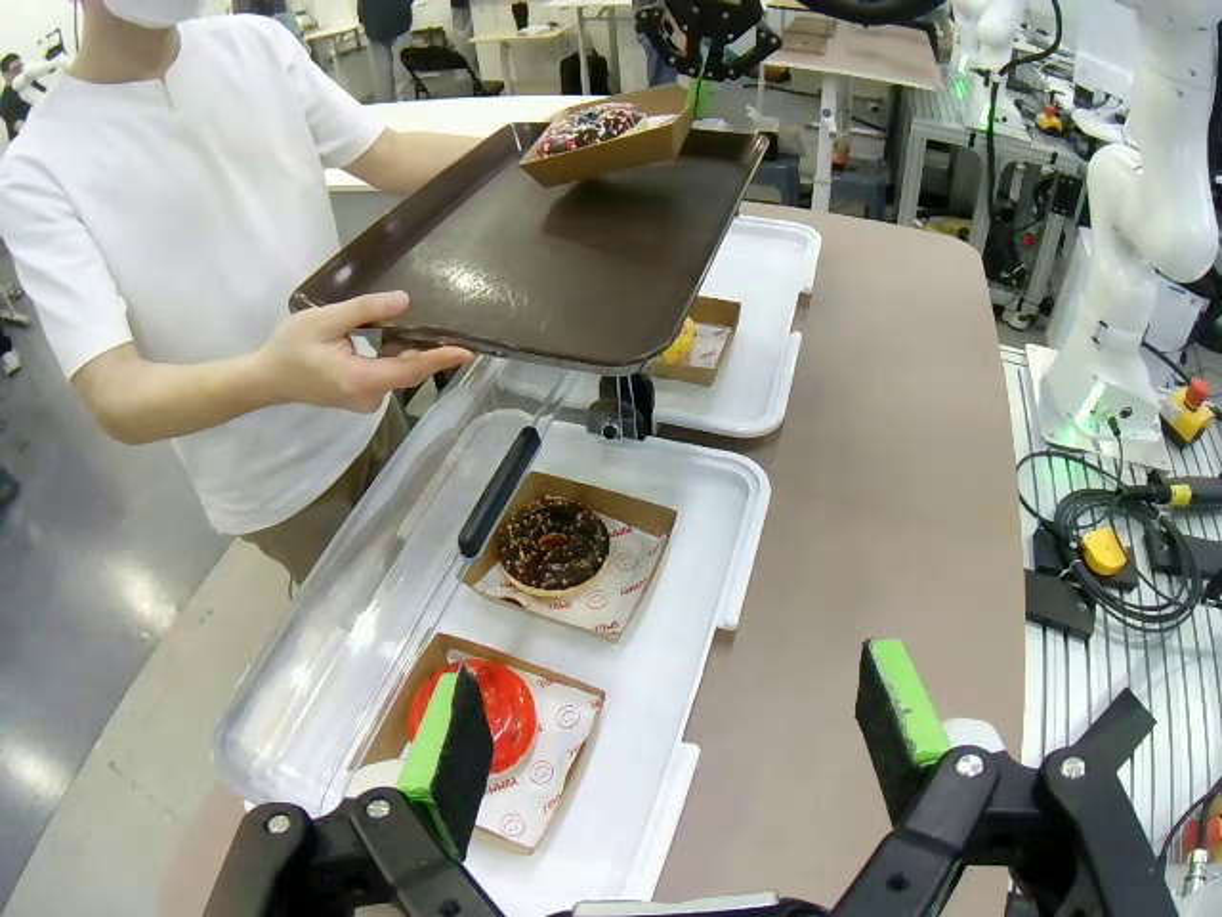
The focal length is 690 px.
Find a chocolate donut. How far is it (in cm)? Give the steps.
Pixel: (554, 543)
Edge pixels: (506, 573), (601, 520)
Size in pixels = √((601 − 506)² + (573 − 520)²) = 109 px
True size ≈ 9.2 cm
Distance from the camera = focal length × true size ÷ size in pixels = 690 × 9.2 ÷ 109 = 58.2 cm
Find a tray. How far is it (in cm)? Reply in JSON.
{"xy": [575, 276], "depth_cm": 50.3}
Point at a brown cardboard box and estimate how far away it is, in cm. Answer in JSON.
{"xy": [440, 644], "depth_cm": 50.9}
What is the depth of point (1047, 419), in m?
0.870
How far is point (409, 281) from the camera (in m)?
0.529
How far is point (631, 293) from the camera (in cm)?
47.9
